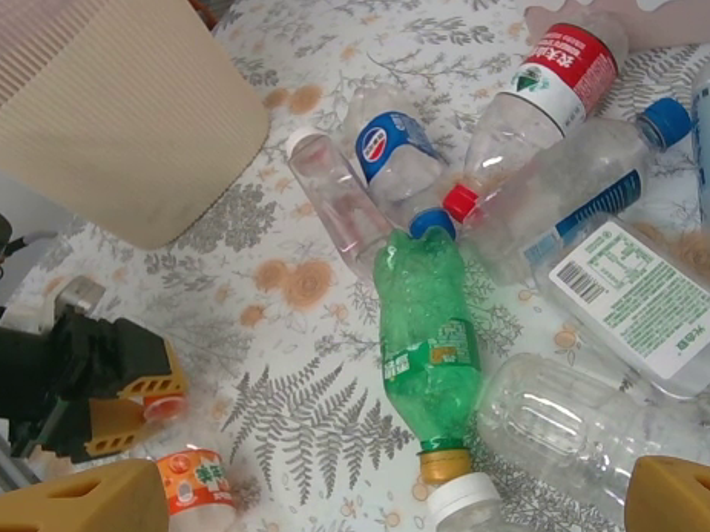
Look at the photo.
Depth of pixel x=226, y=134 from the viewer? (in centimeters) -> Looks like 57.3 centimeters.
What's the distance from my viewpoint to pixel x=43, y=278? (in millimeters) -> 683 millimeters, roughly.
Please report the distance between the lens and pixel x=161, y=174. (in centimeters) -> Approximately 54.8 centimeters.
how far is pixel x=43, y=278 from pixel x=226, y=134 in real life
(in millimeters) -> Looks like 282 millimeters.
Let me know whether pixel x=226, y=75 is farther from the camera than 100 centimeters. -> No.
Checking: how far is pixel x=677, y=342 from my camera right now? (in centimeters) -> 30.8 centimeters.
